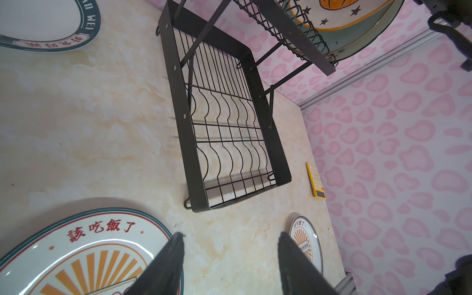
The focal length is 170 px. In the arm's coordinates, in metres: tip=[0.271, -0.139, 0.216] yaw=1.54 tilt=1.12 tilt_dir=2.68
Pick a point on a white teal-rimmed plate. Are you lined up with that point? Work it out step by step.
White teal-rimmed plate: at (91, 254)
Spot straight below the gripper: (133, 242)
Gap right in the picture ≈ -0.043 m
Gap up in the picture ≈ -0.011 m
Picture right, in the arm's axes = (cos(yaw), sin(yaw)) = (cos(1.54), sin(1.54)) = (0.031, 1.000)
Picture up, in the arm's axes = (-sin(yaw), cos(yaw)) = (-1.000, 0.031)
Move = gap right * picture right + gap up * picture up = -0.043 * (0.031, 1.000) + (-0.011) * (-1.000, 0.031) = (0.010, -0.043) m
Goal = tip + move = (0.271, -0.139) + (0.010, -0.043) = (0.281, -0.182) m
Length of the move = sqrt(0.010^2 + (-0.043)^2) = 0.044 m
Lined up (within 0.02 m)? 0.044 >= 0.02, so no
